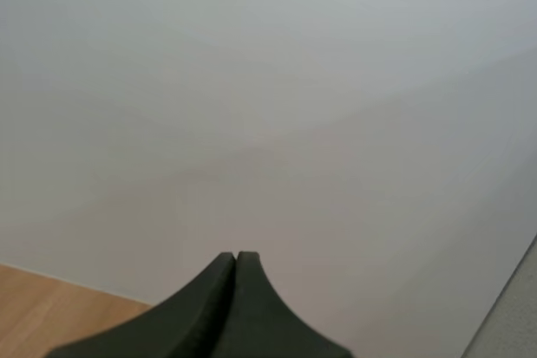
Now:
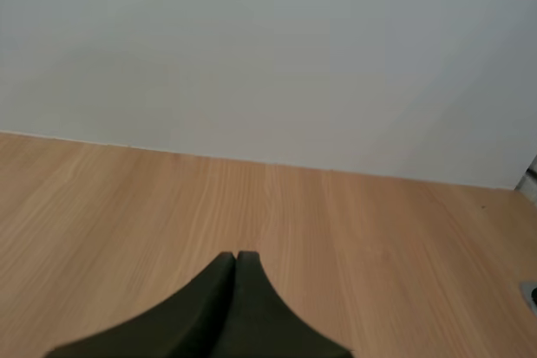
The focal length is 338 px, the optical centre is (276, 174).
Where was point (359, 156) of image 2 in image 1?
hidden
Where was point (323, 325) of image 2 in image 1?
out of view
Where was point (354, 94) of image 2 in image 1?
[287, 294]
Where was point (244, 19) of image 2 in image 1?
[201, 228]
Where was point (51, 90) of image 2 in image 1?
[12, 257]
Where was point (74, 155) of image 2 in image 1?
[13, 323]
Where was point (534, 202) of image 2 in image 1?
out of view
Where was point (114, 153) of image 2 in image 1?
[56, 322]
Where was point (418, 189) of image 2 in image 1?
out of view
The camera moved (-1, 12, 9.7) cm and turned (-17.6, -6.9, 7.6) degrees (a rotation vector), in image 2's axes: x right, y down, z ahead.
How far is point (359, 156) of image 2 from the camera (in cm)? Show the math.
Same point in image 1: hidden, so can't triangulate
Estimated depth: about 50.2 cm
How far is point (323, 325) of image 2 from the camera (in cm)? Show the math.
Same point in image 1: out of view, so can't triangulate
Estimated depth: about 29.6 cm
